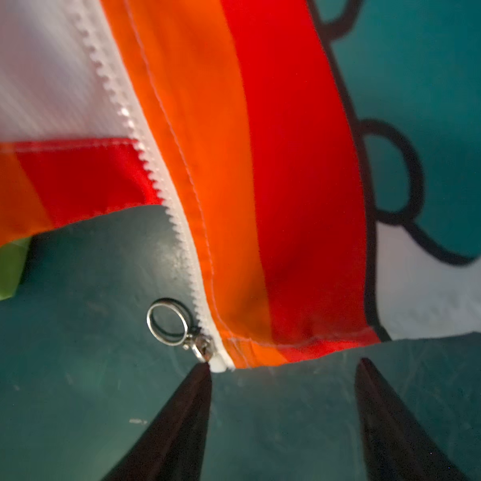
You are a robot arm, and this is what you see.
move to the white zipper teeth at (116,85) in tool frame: 47 mm left, 85 mm up and 28 mm forward
